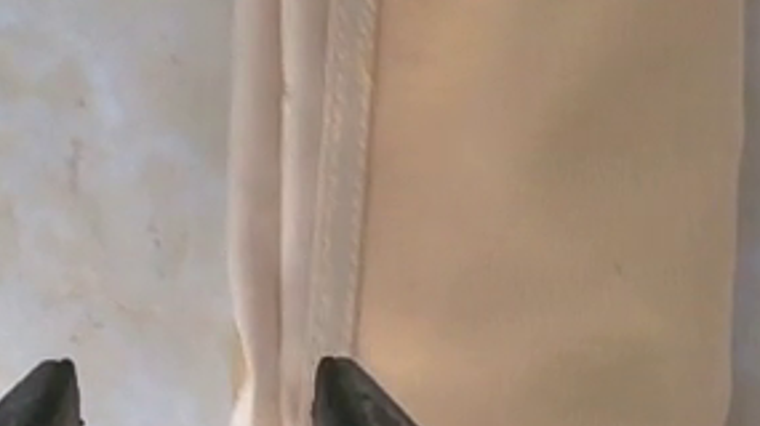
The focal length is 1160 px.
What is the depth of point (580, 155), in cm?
16.9
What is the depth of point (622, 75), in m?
0.165
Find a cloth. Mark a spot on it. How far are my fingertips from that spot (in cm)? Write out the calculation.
Where the fingertips would meet: pixel (196, 383), depth ~ 14.9 cm
Cloth: pixel (489, 9), depth ~ 17.0 cm
Forward = object depth - fingertip depth = 17.0 - 14.9 = 2.1 cm
Right of the fingertips ~ 4.3 cm
Down from the fingertips ~ -5.2 cm
Total distance = sqrt(forward**2 + right**2 + down**2) = sqrt(2.1**2 + 4.3**2 + (-5.2)**2) = 7.1 cm
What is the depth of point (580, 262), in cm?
17.1
